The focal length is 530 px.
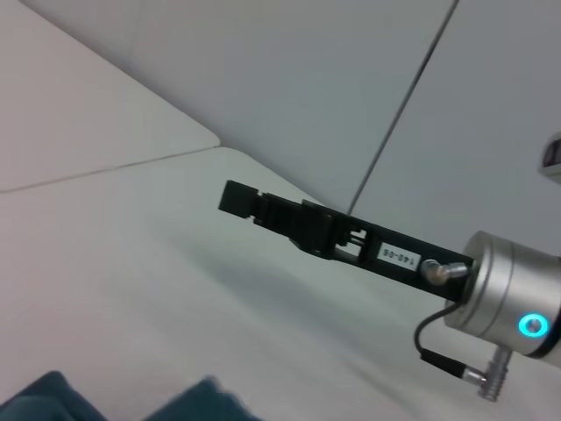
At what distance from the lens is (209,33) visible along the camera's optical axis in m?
0.673

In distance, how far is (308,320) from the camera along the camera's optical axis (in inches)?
17.21

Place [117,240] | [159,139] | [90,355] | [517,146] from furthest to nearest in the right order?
[159,139]
[517,146]
[117,240]
[90,355]

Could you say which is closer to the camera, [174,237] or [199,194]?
[174,237]

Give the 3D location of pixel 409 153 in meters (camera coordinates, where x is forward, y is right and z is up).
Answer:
(0.581, 0.147, 0.065)

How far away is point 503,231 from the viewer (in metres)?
0.555

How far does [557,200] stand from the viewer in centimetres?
52.1

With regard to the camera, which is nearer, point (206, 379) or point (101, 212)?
point (206, 379)

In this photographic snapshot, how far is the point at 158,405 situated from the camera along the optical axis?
0.316 m

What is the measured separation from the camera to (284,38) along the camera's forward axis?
62.2 cm

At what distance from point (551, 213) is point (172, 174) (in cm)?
38.1

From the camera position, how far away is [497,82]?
20.47 inches

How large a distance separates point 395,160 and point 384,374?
0.258 meters

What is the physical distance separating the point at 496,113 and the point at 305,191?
0.230 m

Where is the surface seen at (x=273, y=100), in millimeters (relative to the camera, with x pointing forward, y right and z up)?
(649, -1, 138)

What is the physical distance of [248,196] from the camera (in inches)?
13.86

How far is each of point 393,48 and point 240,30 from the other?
0.633 ft
